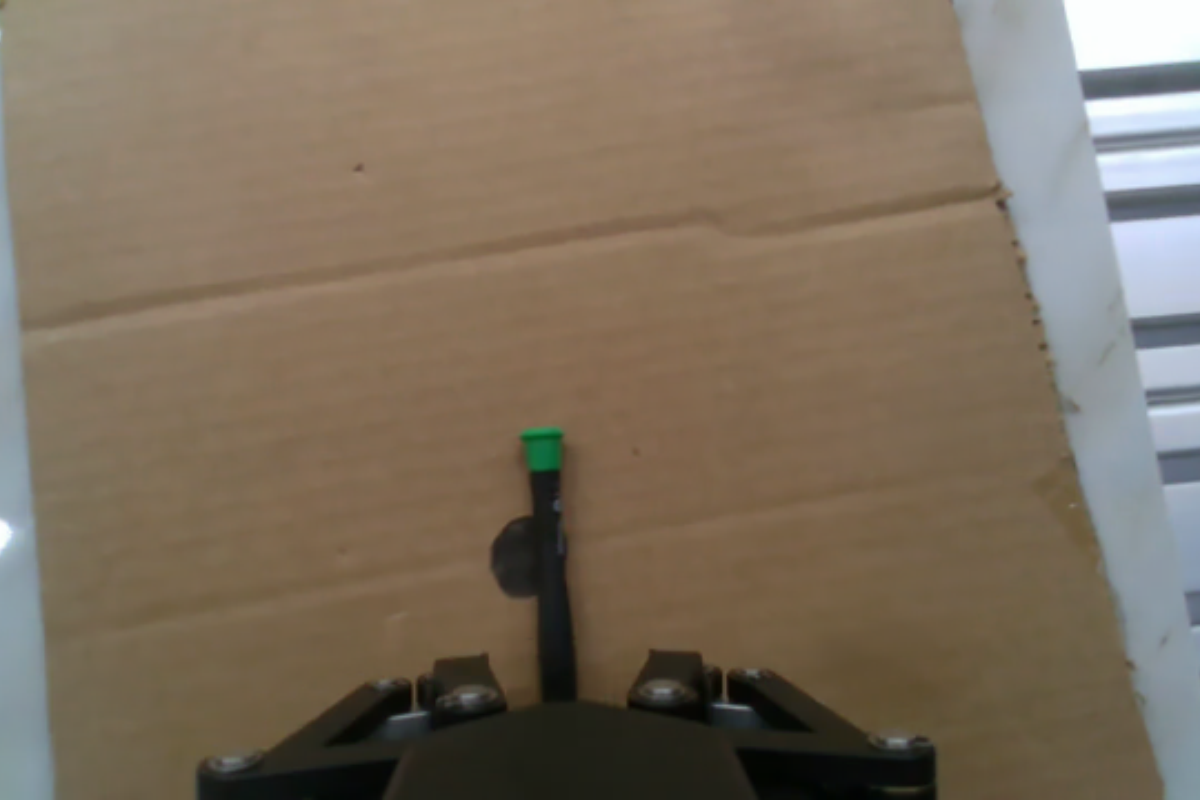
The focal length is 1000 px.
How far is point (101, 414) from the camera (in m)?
0.285
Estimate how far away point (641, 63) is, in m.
0.304
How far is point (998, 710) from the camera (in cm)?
27.1
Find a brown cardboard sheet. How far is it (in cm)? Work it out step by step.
Location: (416, 225)
Endpoints: (30, 400), (1054, 400)
Apparent span = 1054 − 30 = 1024 px
Real span ≈ 29.1 cm
Depth = focal length × real span / apparent span = 1000 × 29.1 / 1024 = 28.4 cm
